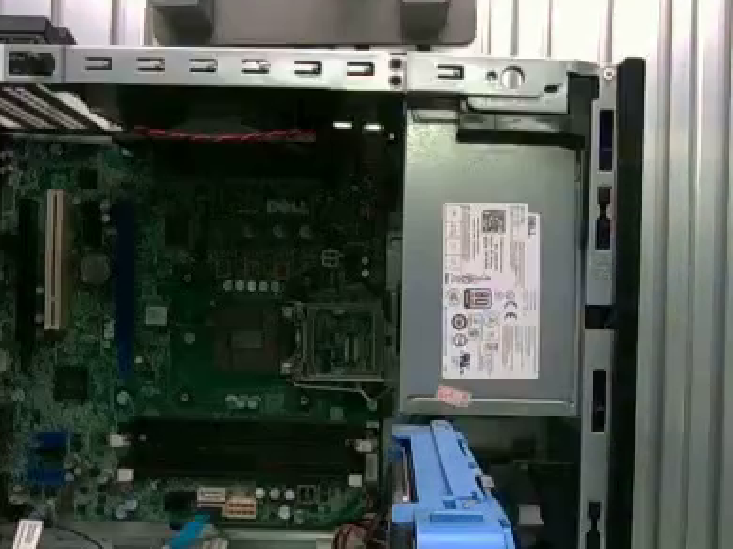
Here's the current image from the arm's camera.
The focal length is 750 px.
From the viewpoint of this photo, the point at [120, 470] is 0.452 m away.
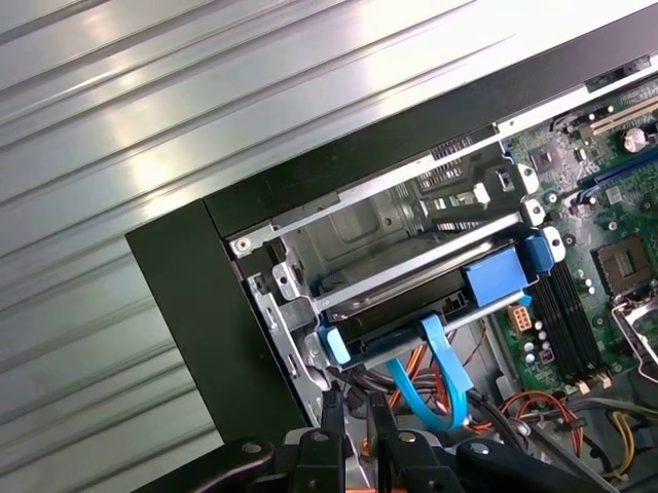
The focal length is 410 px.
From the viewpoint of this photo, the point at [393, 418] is 0.128 m away.
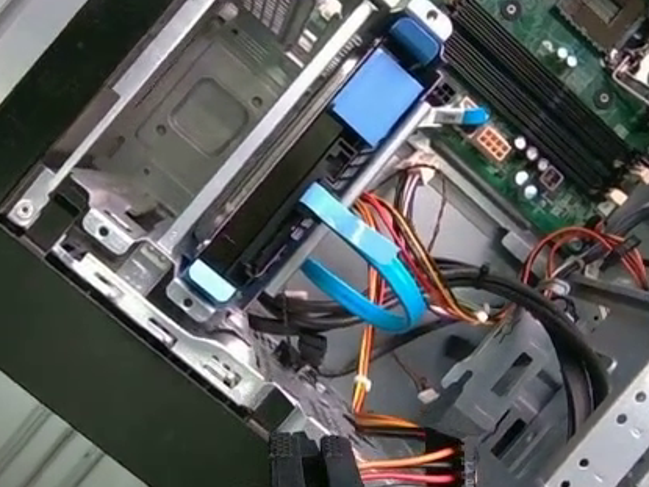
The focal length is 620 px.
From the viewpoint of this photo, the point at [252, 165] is 0.210 m away.
